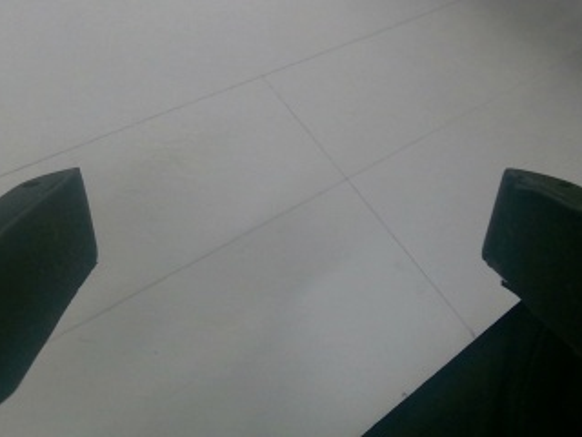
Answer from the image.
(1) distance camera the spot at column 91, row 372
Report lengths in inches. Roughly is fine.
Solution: 6 in.
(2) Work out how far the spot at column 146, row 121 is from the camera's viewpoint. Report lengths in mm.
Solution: 226 mm.
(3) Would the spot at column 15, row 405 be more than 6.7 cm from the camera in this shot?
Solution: Yes.
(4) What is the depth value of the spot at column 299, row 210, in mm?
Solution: 218 mm.
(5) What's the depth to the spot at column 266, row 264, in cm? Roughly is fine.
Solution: 20 cm.
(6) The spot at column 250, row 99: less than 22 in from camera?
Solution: Yes.
